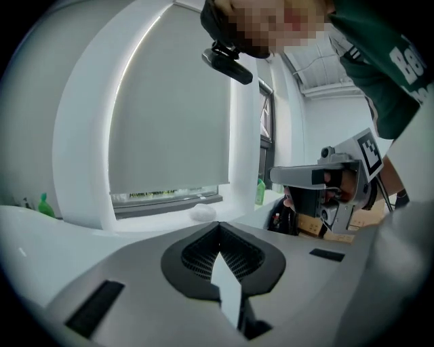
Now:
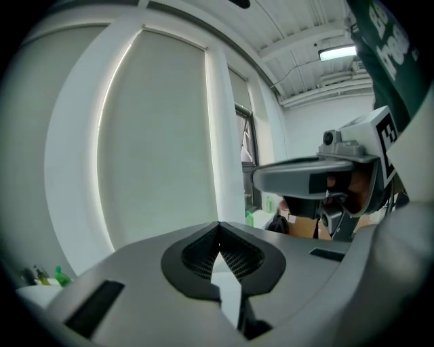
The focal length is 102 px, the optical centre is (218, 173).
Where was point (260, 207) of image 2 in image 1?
[270, 188]
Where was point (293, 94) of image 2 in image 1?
[316, 85]
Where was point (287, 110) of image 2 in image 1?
[308, 100]
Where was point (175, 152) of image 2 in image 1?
[195, 99]
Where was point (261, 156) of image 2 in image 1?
[278, 135]
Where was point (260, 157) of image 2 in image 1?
[277, 136]
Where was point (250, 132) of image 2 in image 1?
[269, 109]
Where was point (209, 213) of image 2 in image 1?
[220, 174]
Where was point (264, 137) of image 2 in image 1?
[283, 116]
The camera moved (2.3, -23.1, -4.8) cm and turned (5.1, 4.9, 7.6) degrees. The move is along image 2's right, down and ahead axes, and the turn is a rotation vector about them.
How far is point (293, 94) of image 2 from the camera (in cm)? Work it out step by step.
Same point in image 1: (316, 85)
Lens distortion: too large to triangulate
Depth by eye ≈ 167.9 cm
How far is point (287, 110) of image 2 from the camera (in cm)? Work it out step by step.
Same point in image 1: (308, 100)
Lens distortion: too large to triangulate
Depth by eye ≈ 189.1 cm
